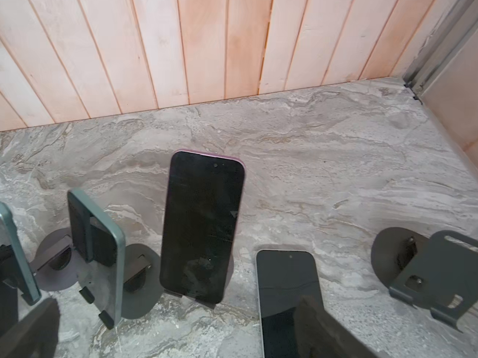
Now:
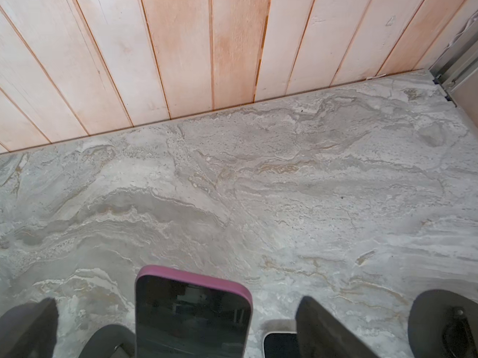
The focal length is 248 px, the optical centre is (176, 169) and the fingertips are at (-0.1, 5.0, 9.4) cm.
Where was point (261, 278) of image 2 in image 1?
[256, 215]
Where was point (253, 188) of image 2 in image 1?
[254, 153]
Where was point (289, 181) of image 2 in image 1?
[283, 149]
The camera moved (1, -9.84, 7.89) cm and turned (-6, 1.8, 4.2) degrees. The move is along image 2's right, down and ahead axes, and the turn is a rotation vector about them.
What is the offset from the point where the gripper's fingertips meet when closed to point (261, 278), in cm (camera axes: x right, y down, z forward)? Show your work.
Match in image 1: (256, 215)
Lens distortion: small
Without the rotation = (256, 215) rotated by (6, -1.8, -4.2) degrees = (249, 183)
Disparity in y = 183 - 278 = -95 px
Pixels from centre = 183 - 169 = 14 px
Depth = (focal length × move down - pixels from centre × move ahead) / disparity = (248 × (-9.84) - 14 × 7.89) / (-95) = (-2440.32 - 110.46) / (-95) = -2550.78 / (-95) = 26.9 cm
Right of the camera ≈ 9.2 cm
Down from the camera ≈ 11.1 cm
Offset = (right, down, depth) - fingertips = (9.2, 11.1, 26.9) - (-0.1, 5.0, 9.4) = (9.3, 6.1, 17.5) cm
Would closing now pinch that exact spot? no
